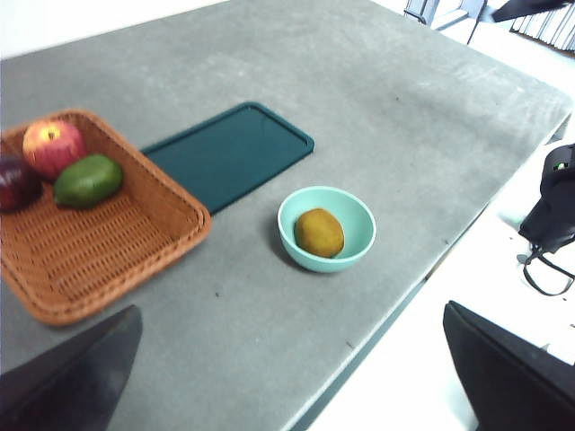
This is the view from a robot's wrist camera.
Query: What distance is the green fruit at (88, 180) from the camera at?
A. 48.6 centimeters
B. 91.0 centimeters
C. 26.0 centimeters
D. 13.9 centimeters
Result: A. 48.6 centimeters
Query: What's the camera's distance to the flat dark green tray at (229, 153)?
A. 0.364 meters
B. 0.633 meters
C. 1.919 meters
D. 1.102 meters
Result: B. 0.633 meters
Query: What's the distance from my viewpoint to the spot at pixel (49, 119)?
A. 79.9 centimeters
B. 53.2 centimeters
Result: B. 53.2 centimeters
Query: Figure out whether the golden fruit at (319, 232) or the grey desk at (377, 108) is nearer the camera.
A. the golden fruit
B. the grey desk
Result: A. the golden fruit
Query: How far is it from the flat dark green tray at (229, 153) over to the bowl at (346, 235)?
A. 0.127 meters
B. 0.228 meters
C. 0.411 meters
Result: B. 0.228 meters
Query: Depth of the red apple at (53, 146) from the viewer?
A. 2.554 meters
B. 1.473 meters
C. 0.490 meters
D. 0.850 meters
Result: C. 0.490 meters
